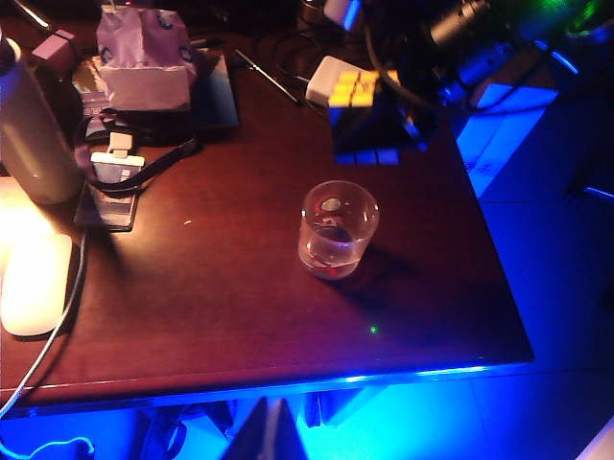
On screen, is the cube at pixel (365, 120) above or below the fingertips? The cube at pixel (365, 120) appears above the fingertips in the camera image.
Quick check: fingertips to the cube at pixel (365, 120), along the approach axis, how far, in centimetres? 27.2 cm in the pointing direction.
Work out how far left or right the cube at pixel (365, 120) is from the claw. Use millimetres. For the cube at pixel (365, 120): 45 mm to the right.
